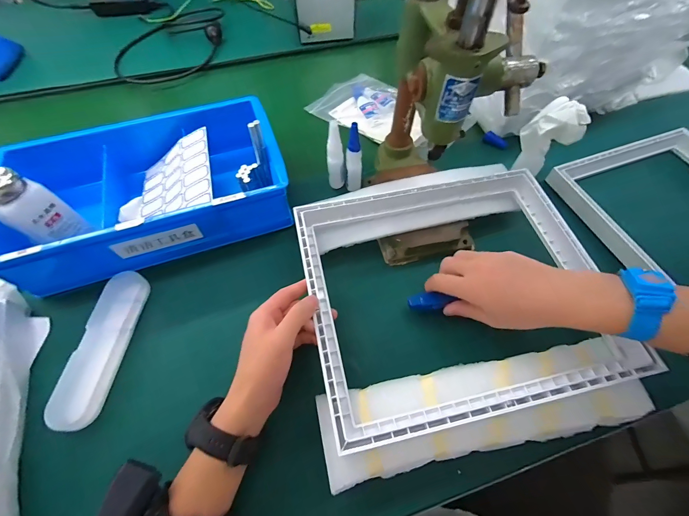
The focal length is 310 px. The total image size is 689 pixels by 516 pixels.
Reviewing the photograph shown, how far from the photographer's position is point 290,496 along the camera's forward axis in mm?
310

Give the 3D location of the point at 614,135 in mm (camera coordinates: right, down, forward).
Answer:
(598, -272, 695)

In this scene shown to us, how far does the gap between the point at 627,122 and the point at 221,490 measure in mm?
935

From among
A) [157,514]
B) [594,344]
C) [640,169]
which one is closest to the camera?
[157,514]

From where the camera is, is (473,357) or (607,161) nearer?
(473,357)

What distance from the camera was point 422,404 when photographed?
1.018 feet

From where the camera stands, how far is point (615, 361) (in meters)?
0.32

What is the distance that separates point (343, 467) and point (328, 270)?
0.22 m

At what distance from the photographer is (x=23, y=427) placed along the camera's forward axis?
322 mm

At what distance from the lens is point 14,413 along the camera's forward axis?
1.051 ft

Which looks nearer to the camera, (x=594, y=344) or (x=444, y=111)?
(x=444, y=111)

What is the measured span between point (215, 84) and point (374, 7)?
36.4cm

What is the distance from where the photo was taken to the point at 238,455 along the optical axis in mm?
271

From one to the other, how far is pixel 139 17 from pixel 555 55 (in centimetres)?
86.9

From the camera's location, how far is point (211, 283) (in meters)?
0.41

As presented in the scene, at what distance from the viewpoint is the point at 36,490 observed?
0.996 ft

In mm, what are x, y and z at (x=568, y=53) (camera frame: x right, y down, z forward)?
(291, -266, 407)

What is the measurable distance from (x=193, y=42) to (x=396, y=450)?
82.0cm

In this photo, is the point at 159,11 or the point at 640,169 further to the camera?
the point at 159,11

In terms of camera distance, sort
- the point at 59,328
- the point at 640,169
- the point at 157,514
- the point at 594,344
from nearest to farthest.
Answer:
the point at 157,514 < the point at 594,344 < the point at 59,328 < the point at 640,169

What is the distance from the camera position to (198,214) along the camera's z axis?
373mm

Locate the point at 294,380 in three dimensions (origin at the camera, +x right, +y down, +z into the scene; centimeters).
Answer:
(-5.7, 13.9, 35.5)

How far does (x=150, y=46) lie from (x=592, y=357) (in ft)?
3.04
